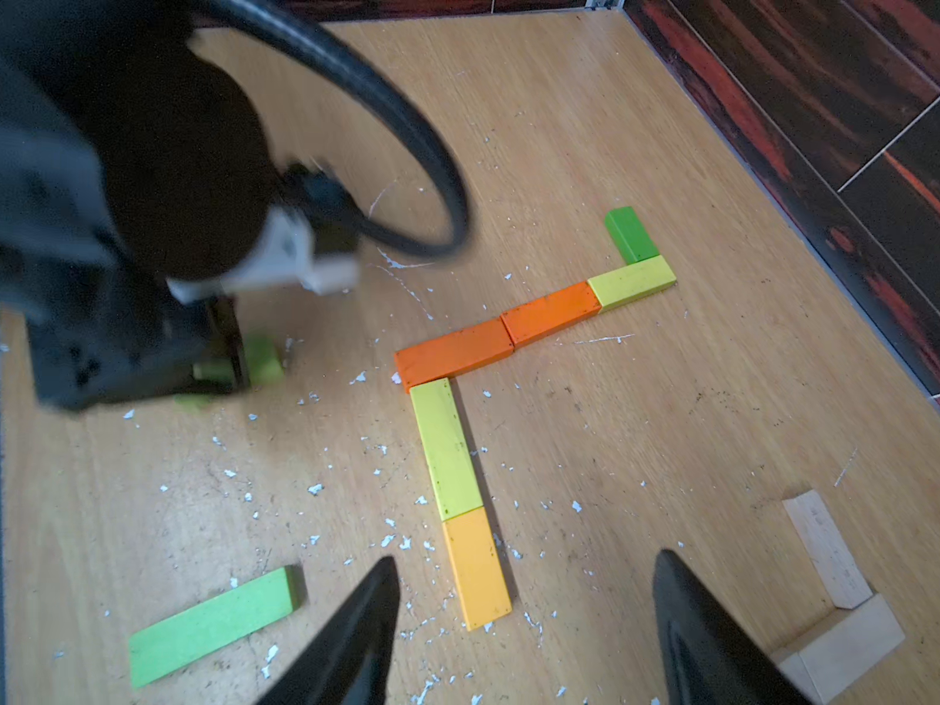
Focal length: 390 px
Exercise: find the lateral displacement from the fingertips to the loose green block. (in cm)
Left by 16.8cm.
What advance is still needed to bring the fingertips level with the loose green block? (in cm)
About 6.7cm.
